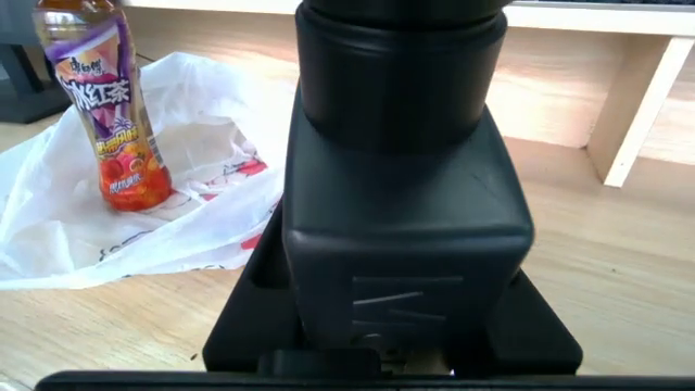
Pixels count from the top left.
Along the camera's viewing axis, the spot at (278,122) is 44.3 centimetres out.
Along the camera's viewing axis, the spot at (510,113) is 50.4 centimetres out.
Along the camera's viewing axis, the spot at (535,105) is 48.7 centimetres out.
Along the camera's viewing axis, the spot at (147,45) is 69.9 centimetres out.
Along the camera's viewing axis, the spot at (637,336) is 24.0 centimetres out.
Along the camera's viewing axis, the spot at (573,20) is 34.2 centimetres out.
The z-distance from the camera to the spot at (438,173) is 6.0 centimetres.
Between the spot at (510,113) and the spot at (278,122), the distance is 32.3 centimetres.
